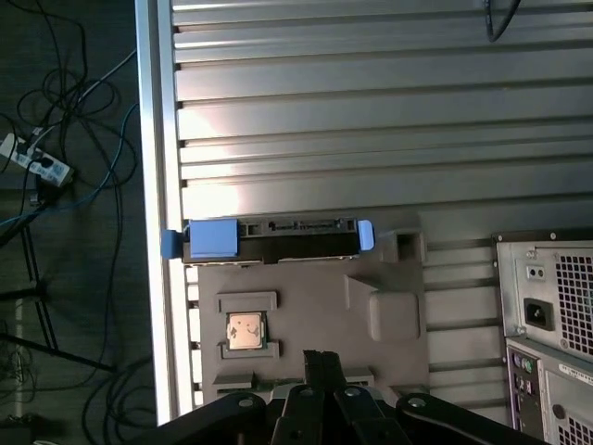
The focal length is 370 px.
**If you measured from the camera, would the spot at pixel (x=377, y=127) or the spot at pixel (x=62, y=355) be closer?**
The spot at pixel (x=377, y=127).

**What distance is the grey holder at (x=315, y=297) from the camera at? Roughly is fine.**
353mm.

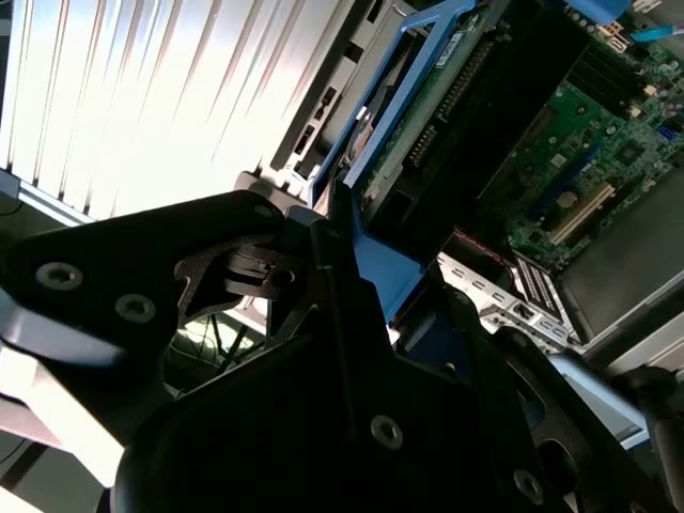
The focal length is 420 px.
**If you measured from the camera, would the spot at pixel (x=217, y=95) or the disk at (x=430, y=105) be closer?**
The disk at (x=430, y=105).

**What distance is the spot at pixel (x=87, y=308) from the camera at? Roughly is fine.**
66mm.

